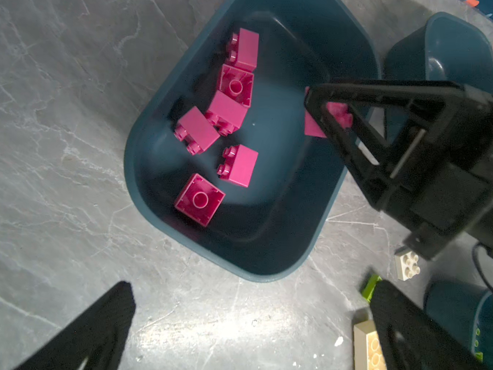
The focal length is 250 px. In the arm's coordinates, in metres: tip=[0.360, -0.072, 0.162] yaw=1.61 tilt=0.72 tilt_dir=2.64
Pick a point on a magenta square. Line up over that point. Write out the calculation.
Magenta square: at (200, 199)
Going straight down, the gripper lands at: (205, 250)
Error right in the picture: about 0.004 m
Error up in the picture: about 0.030 m
Picture right, in the arm's axes = (cos(yaw), sin(yaw)) = (cos(1.61), sin(1.61)) = (-0.039, 0.999)
Picture up, in the arm's axes = (-sin(yaw), cos(yaw)) = (-0.999, -0.039)
Move = error right * picture right + error up * picture up = 0.004 * (-0.039, 0.999) + 0.030 * (-0.999, -0.039) = (-0.030, 0.003) m
Target = tip + move = (0.360, -0.072) + (-0.030, 0.003) = (0.330, -0.069) m
Length of the move = sqrt((-0.030)^2 + 0.003^2) = 0.030 m
Lined up already (within 0.02 m)? 0.030 >= 0.02, so no
